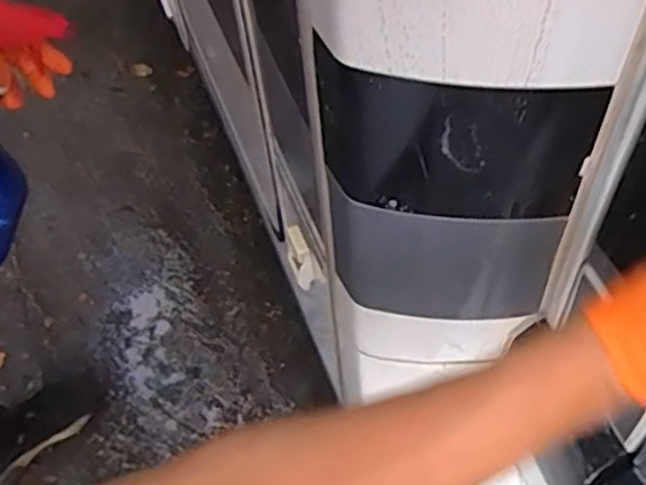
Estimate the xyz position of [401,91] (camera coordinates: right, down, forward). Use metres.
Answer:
(0.047, -0.089, 0.420)

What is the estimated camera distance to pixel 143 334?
1472mm

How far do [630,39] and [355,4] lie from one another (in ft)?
0.49

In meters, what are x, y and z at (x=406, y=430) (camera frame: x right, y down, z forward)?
(0.038, 0.086, 0.316)

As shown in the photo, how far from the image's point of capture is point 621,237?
0.45m

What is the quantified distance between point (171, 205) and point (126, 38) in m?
0.59

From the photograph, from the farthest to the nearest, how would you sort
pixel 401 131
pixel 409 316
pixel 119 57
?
pixel 119 57 → pixel 409 316 → pixel 401 131

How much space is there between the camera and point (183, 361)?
4.702 ft

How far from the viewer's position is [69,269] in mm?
1587

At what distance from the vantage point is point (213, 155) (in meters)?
1.75

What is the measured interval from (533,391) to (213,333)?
1.21 metres

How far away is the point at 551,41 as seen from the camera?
1.215 feet

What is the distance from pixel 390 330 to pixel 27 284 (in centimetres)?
114.8

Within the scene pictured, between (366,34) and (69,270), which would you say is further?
(69,270)

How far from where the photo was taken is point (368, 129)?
458 millimetres

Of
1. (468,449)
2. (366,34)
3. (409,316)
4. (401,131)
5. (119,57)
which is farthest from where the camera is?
(119,57)

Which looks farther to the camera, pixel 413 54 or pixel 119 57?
pixel 119 57

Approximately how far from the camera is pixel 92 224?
5.438ft

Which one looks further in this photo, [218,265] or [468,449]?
[218,265]

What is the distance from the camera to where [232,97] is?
1343 mm

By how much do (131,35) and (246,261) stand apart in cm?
80.3

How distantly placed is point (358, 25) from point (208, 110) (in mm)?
1499

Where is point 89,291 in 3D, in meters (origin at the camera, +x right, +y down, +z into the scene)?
(-0.488, 0.105, 1.547)
